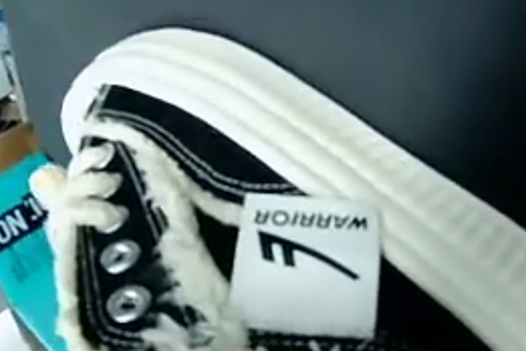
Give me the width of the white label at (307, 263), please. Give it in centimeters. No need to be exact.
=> 4 centimeters
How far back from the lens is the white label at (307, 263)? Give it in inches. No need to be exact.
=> 4 inches
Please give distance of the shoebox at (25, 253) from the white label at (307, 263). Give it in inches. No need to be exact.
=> 18 inches
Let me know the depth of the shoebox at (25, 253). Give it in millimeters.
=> 448 millimeters
